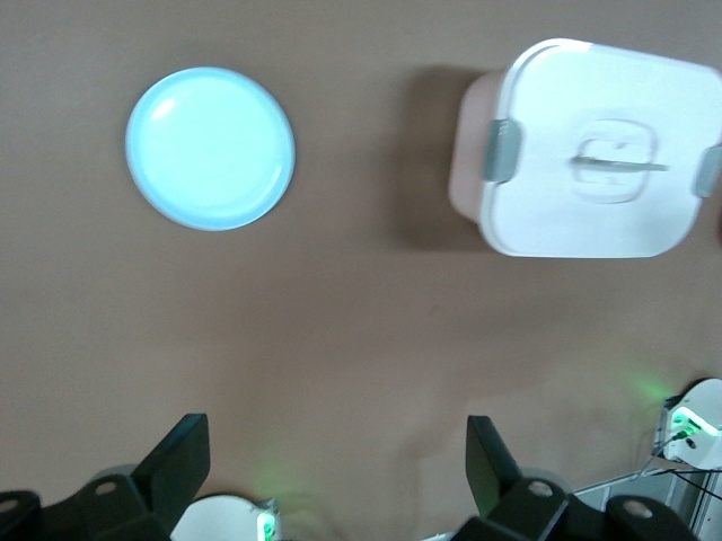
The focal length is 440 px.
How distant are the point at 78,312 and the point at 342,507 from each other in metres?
0.543

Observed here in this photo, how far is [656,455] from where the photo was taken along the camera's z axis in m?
1.008

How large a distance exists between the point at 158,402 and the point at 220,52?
47.1 cm

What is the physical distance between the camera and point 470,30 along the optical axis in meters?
0.572

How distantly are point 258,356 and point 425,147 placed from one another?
0.383m

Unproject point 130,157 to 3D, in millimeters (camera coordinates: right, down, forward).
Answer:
(-267, -135, 495)

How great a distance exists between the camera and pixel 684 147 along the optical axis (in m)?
0.544

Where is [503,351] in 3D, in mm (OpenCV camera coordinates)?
(245, 133, 768)

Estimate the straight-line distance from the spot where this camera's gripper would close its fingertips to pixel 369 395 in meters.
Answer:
0.568

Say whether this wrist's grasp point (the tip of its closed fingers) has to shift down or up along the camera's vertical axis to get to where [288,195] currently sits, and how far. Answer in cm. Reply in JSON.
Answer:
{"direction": "up", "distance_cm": 16.7}

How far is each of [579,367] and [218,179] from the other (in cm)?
72.8

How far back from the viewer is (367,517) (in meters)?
0.807

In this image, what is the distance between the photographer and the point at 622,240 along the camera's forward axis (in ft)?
1.860

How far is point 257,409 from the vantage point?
2.184 feet

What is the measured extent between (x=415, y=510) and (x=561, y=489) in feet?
2.745

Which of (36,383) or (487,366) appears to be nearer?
(36,383)

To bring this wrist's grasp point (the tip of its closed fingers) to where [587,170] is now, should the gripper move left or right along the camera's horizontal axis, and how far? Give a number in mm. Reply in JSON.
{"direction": "right", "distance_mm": 272}

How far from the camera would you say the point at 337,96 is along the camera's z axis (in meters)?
0.552

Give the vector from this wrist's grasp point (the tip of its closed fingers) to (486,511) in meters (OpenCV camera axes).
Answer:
(0.042, 0.000, -0.051)

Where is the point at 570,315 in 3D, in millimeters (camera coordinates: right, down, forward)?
(371, 72, 785)

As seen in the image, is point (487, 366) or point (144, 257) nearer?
point (144, 257)

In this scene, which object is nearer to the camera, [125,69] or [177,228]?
[125,69]

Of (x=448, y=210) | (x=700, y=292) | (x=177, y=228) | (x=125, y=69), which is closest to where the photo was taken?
(x=125, y=69)

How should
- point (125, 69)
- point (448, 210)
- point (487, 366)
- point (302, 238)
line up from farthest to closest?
point (487, 366), point (448, 210), point (302, 238), point (125, 69)

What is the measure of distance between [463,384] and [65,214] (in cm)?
64.0

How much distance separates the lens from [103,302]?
552 mm

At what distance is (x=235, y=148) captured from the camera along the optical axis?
0.533 m
